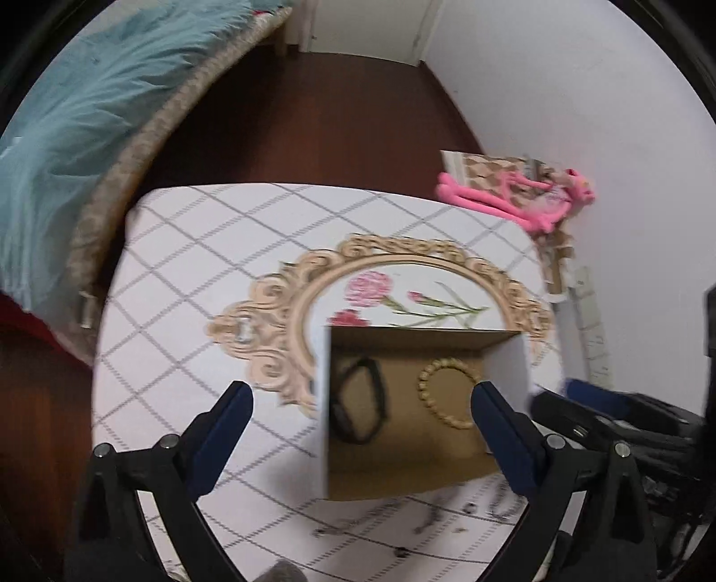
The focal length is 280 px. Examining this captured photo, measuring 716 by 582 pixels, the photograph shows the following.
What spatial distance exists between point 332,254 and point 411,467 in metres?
0.227

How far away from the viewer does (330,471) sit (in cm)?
20.9

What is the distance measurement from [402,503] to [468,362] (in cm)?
15.7

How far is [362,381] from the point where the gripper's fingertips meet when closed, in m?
0.117

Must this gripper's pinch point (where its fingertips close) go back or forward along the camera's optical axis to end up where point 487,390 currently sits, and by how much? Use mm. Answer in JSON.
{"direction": "back", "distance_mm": 32}

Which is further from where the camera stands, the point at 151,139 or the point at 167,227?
the point at 151,139

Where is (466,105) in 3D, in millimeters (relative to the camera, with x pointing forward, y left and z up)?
(1116, -572, 1077)

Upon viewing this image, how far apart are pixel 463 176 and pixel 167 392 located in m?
0.853

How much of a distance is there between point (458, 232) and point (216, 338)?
307 millimetres

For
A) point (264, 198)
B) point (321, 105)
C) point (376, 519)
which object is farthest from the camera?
point (321, 105)

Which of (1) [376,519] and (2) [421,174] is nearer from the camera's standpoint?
(1) [376,519]

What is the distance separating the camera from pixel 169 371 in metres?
0.210

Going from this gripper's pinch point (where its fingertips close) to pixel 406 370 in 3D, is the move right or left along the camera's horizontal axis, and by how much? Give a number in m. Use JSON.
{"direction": "right", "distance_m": 0.044}

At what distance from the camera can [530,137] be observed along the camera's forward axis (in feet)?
2.394

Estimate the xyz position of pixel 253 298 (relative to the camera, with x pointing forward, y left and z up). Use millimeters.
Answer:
(253, 103, 6)

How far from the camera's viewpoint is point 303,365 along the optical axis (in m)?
0.240

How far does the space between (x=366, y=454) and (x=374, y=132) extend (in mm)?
1236

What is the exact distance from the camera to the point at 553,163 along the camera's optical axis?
65.3 centimetres

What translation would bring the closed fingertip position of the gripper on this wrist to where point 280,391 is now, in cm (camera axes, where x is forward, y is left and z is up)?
(9.8, 7.0, -4.2)

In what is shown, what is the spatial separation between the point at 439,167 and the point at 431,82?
40.75 inches

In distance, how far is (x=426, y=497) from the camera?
8.38 inches

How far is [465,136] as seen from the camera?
1.164 meters

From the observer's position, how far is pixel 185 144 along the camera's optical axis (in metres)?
0.863

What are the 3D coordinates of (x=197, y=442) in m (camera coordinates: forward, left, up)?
(0.067, 0.051, -0.043)

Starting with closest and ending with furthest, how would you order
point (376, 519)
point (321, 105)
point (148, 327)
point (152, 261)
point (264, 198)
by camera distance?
point (376, 519), point (148, 327), point (152, 261), point (264, 198), point (321, 105)

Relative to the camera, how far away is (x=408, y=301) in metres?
0.282

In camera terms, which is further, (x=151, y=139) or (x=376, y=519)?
(x=151, y=139)
